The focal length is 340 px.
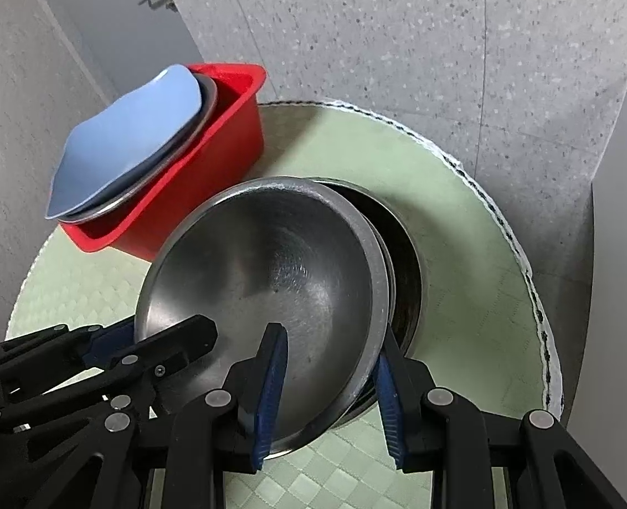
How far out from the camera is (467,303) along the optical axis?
0.192 m

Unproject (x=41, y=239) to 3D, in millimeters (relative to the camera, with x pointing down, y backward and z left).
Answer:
(-67, -1352, 1421)

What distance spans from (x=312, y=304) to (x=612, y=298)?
0.581 meters

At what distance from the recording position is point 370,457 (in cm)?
16.3

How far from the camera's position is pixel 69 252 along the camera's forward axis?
33.8 centimetres

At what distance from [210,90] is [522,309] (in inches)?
11.88

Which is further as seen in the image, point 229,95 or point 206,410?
point 229,95

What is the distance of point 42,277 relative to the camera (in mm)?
336

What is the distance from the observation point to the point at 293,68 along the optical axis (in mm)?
822

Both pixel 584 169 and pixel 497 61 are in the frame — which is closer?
pixel 497 61

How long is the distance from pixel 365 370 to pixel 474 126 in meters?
0.806

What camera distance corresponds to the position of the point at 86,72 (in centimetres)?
125.6

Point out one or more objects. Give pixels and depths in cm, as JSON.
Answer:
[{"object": "bin", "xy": [200, 175], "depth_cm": 25.3}]

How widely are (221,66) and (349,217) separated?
267 mm

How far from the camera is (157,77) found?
31.3 cm

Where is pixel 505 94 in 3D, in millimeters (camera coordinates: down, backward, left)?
(-353, -602, -422)

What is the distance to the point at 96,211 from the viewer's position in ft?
0.713

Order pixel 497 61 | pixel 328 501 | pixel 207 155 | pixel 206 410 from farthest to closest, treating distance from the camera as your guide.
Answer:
pixel 497 61 > pixel 207 155 > pixel 328 501 > pixel 206 410
